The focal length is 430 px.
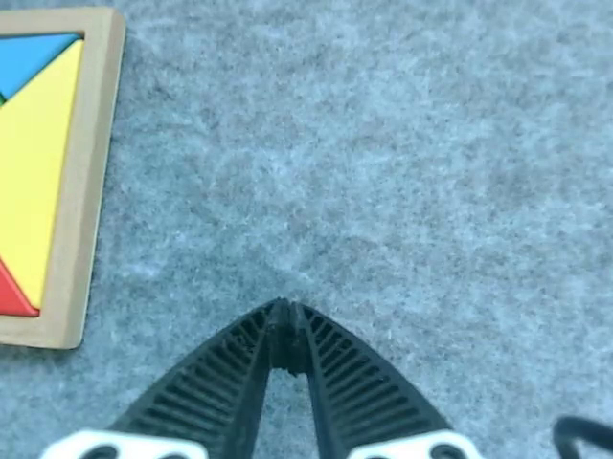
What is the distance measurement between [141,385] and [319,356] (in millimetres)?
71

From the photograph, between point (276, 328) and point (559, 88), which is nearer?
point (276, 328)

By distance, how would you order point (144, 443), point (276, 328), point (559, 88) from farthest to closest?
point (559, 88)
point (276, 328)
point (144, 443)

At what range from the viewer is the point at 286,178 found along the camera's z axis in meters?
0.142

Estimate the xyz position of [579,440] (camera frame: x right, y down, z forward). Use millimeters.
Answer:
(73, 59, 120)

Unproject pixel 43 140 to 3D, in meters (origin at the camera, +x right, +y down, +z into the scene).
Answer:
(-0.093, -0.031, 0.147)

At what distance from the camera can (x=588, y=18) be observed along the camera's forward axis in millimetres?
137

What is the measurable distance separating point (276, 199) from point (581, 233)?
0.306ft

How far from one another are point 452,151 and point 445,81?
0.93 inches

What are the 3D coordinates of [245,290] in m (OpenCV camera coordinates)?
(-0.023, 0.019, 0.139)

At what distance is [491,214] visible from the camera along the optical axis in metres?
0.132

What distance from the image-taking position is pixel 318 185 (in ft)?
0.461

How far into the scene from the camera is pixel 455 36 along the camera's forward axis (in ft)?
0.466

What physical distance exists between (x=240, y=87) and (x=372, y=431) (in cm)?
11.7

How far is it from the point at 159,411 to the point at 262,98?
0.339 ft

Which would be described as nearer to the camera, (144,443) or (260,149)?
(144,443)

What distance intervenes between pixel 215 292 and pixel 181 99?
2.72 inches

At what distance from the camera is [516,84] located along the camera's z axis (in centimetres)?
13.7

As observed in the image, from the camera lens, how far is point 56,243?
141mm

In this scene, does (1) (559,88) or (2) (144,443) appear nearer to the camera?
(2) (144,443)

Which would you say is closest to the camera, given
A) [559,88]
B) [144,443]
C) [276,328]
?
[144,443]

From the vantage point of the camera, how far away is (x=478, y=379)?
0.126 metres

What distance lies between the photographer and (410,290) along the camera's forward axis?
0.132 metres
